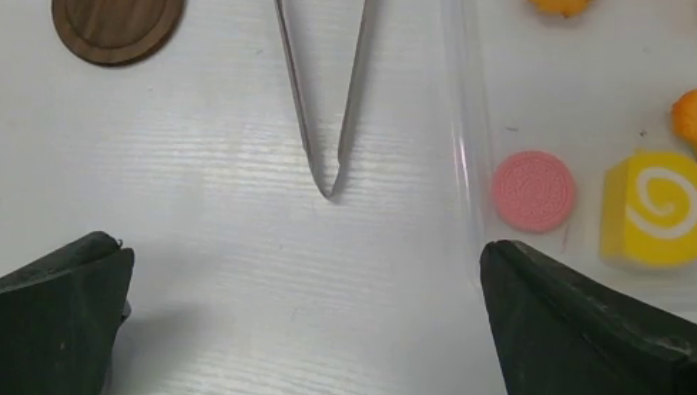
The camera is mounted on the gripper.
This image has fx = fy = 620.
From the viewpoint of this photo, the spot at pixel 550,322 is 11.1 centimetres away.
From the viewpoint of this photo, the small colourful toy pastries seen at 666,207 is 30.6 centimetres away.
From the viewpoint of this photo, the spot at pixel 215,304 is 36.1 centimetres away.
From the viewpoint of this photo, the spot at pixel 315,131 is 36.5 centimetres away.
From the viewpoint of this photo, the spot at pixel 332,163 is 36.2 centimetres away.
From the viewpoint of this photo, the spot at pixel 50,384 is 10.5 centimetres away.
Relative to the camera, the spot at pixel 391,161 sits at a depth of 35.9 centimetres.
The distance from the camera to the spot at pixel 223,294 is 36.1 centimetres.
